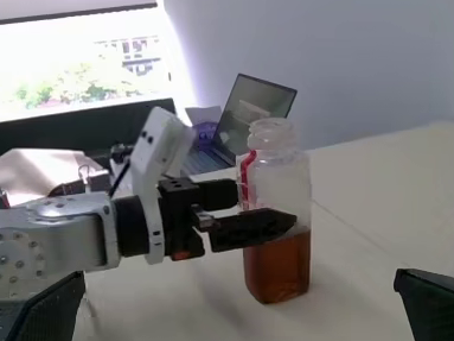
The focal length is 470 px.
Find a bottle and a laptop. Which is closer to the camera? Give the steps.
Bottle: pixel (274, 172), depth ~ 34.4 cm
Laptop: pixel (255, 99), depth ~ 108.5 cm
Compare the depths: 34.4 < 108.5
Closer to the camera: bottle
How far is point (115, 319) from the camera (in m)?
0.419
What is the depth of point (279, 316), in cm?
40.1
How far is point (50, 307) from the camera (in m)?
0.084
